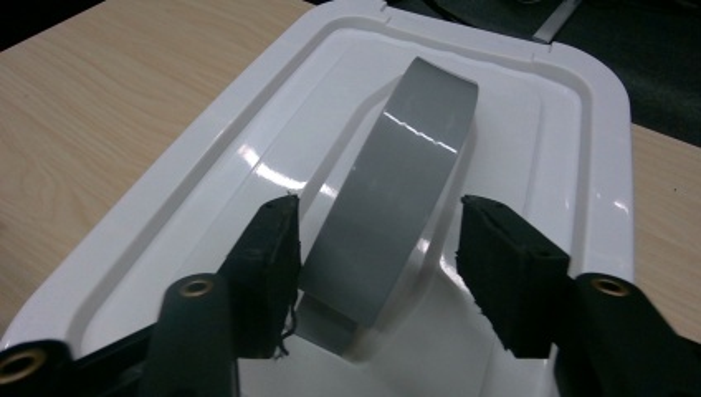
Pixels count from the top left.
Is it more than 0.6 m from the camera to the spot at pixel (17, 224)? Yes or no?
no

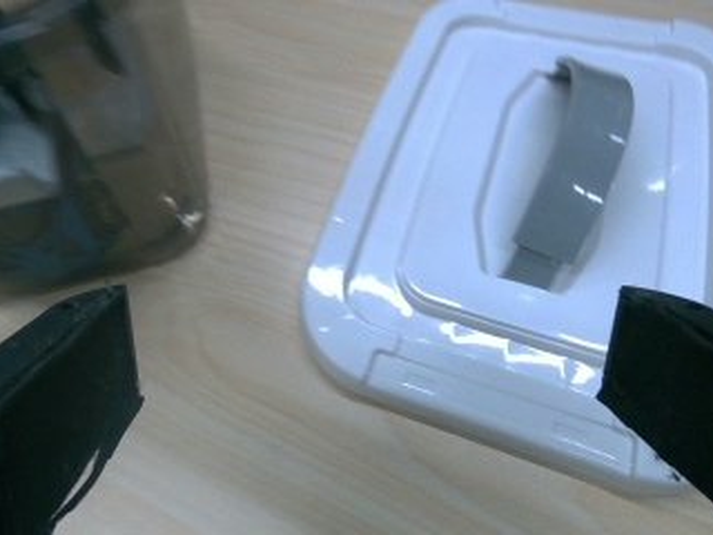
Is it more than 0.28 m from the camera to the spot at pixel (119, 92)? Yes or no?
no

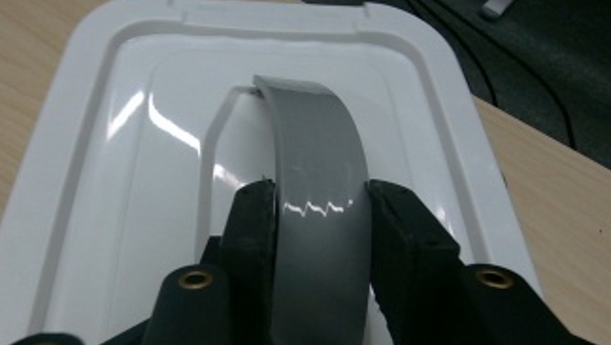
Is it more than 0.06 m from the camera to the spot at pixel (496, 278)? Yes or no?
yes

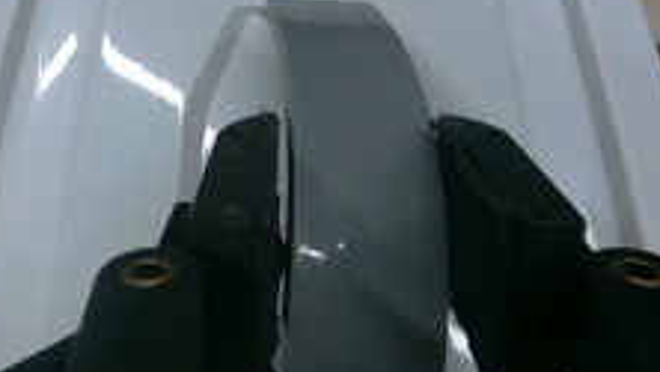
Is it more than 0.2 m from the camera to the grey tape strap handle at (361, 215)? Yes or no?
no

